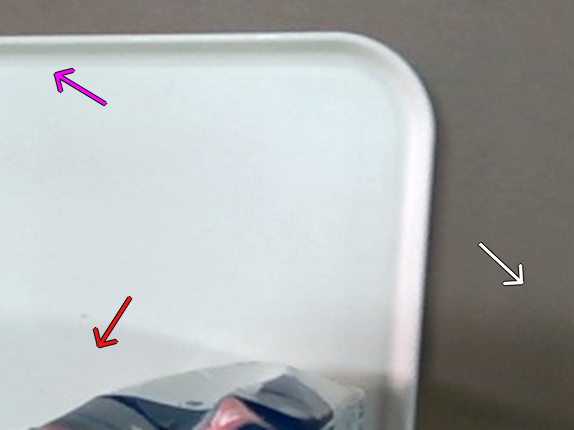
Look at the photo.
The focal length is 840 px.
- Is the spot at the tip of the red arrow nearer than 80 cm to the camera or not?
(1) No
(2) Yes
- 2
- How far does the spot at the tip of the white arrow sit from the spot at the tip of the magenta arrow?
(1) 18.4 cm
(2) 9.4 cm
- 1
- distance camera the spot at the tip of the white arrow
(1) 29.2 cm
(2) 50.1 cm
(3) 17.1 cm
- 1
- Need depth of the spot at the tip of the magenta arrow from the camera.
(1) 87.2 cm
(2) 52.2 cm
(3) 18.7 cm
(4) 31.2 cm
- 4
